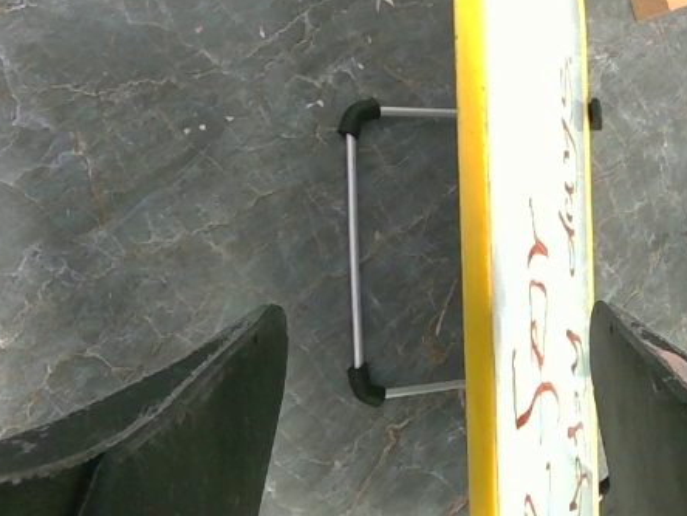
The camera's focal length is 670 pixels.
**On which side, left or right, of the fingers is the metal rod at (353, 214)?**
left

**What forward distance along the approach axis separates the fingertips from the metal rod at (353, 214) (m)?**
0.149

